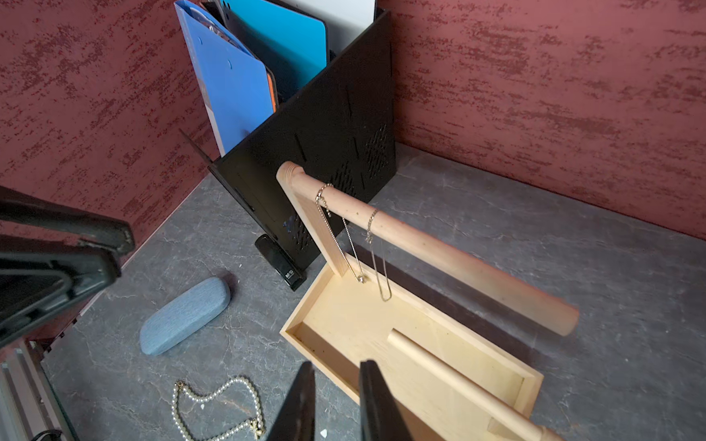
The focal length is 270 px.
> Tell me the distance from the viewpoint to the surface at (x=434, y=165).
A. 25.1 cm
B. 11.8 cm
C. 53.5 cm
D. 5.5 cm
C
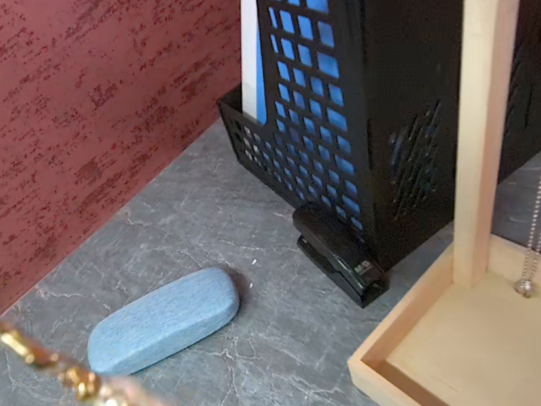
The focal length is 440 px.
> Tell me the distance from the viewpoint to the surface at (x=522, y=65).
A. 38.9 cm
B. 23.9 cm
A
